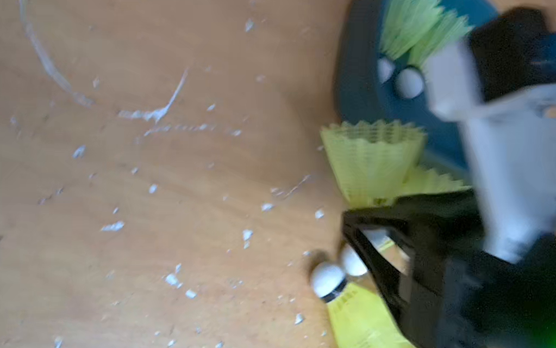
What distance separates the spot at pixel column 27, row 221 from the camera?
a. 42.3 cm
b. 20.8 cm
b

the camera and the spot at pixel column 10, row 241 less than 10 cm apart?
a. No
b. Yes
a

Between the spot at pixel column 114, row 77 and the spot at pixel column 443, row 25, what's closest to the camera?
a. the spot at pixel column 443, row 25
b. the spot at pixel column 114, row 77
b

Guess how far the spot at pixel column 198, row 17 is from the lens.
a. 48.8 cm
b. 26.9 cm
b

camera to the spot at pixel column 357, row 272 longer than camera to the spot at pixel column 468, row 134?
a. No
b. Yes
b

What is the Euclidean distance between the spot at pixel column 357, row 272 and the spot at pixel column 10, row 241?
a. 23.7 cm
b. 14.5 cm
a

